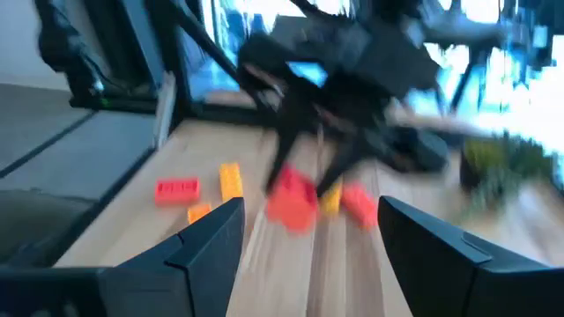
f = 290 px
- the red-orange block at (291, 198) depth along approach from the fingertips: 0.101 m.
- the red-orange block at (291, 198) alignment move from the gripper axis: 0.008 m left, 0.051 m down.
